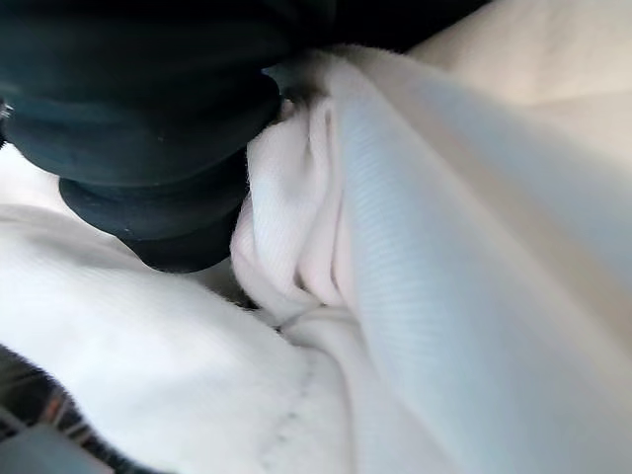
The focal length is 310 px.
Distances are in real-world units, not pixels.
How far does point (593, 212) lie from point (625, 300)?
24 millimetres

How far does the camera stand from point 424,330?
0.072 meters

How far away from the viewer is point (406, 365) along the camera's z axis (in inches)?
2.91

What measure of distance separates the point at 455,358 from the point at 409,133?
0.176 feet

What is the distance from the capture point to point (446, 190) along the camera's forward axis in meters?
0.075

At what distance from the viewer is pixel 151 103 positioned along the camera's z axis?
0.202ft

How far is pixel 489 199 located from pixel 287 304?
0.058 m

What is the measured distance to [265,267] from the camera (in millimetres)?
66

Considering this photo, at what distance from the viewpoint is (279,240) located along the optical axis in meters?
0.064

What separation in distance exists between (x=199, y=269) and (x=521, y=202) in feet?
0.279

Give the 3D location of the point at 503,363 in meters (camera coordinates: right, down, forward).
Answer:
(0.041, 0.023, 0.063)

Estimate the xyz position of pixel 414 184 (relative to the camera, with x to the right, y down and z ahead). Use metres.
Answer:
(0.026, -0.016, 0.073)

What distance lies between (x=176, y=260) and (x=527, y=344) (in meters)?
0.074

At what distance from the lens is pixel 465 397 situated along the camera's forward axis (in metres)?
0.065

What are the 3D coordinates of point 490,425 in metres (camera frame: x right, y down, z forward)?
(0.038, 0.035, 0.062)

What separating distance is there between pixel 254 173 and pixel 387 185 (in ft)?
0.101

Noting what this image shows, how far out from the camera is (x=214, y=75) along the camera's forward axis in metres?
0.065

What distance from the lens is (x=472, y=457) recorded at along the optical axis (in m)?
0.063
